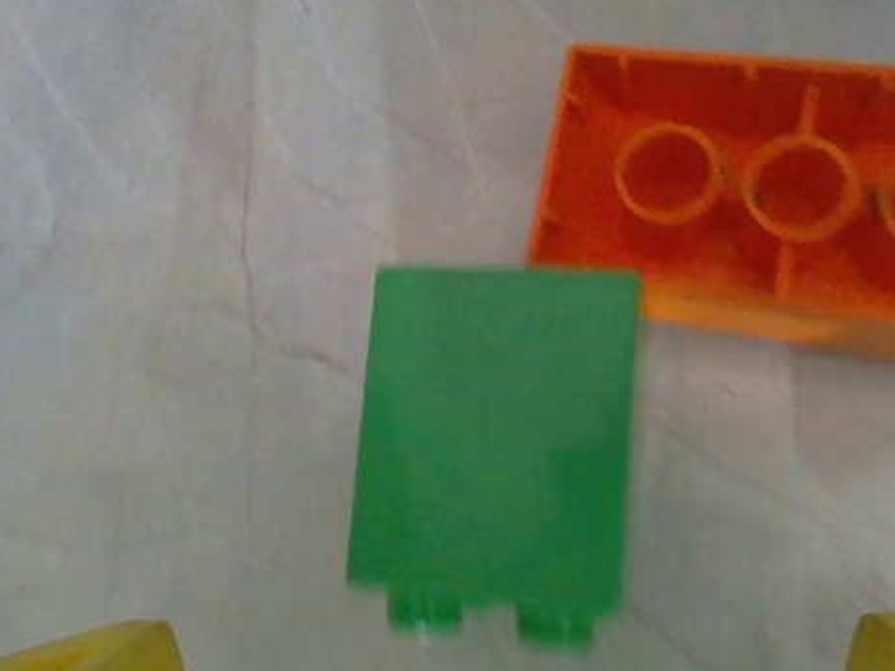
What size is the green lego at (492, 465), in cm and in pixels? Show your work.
Real span ≈ 3.8 cm
Opposite edges: (482, 606), (506, 272)
Span in pixels = √((506 − 482)² + (606 − 272)²) = 335 px
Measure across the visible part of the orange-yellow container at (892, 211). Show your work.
Real span ≈ 3.5 cm
Opposite edges: (808, 342), (828, 65)
Span in pixels = √((828 − 808)² + (342 − 65)²) = 278 px
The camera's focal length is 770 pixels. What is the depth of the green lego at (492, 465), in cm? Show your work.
Distance from the camera = focal length × real span ÷ span in pixels = 770 × 3.8 ÷ 335 = 8.7 cm
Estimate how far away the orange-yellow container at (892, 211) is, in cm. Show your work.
Distance from the camera = focal length × real span ÷ span in pixels = 770 × 3.5 ÷ 278 = 9.7 cm
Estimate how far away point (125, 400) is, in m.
0.134
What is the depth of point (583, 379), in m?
0.085
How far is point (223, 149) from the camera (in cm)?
13.7
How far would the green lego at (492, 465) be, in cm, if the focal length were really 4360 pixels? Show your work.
Distance from the camera = focal length × real span ÷ span in pixels = 4360 × 3.8 ÷ 335 = 49.5 cm
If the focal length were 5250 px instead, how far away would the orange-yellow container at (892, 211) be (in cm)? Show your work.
Distance from the camera = focal length × real span ÷ span in pixels = 5250 × 3.5 ÷ 278 = 66.1 cm
